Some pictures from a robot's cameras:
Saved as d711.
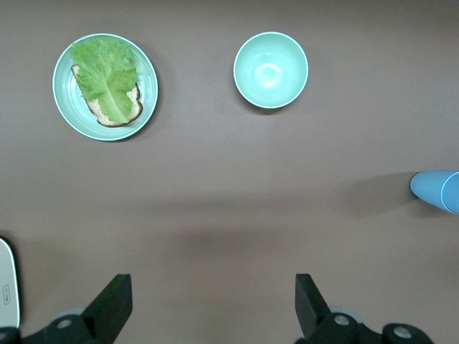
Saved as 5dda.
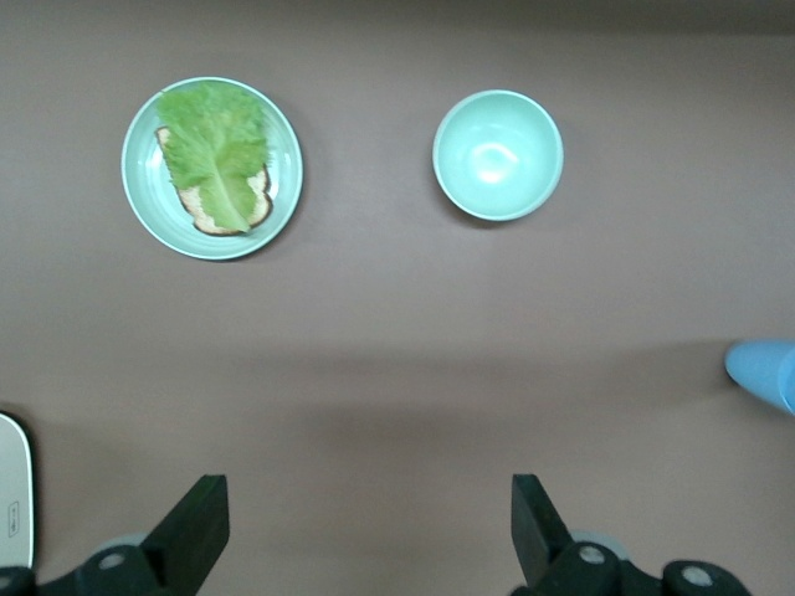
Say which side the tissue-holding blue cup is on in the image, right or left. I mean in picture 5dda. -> Right
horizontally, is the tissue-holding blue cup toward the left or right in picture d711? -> Right
